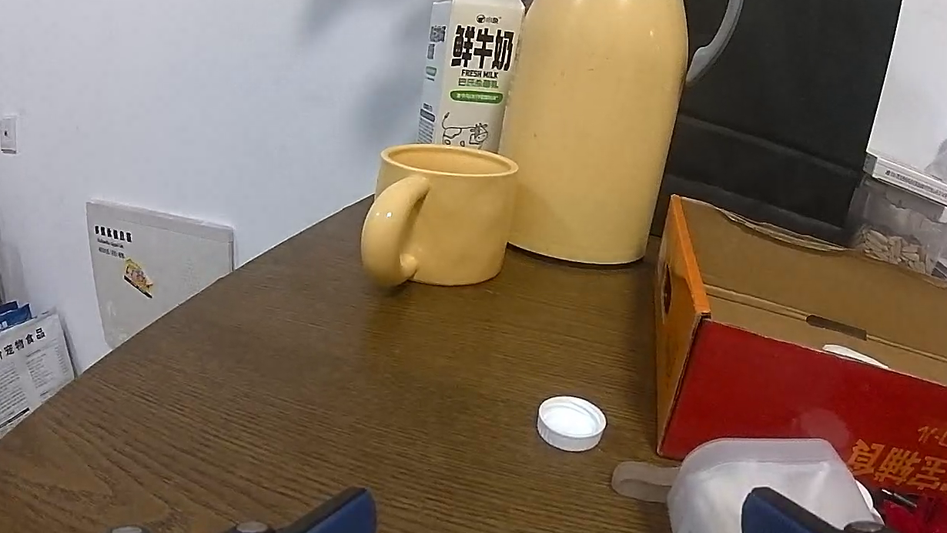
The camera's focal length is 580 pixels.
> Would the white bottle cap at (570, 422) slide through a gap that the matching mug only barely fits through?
yes
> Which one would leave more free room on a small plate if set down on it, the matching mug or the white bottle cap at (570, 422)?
the white bottle cap
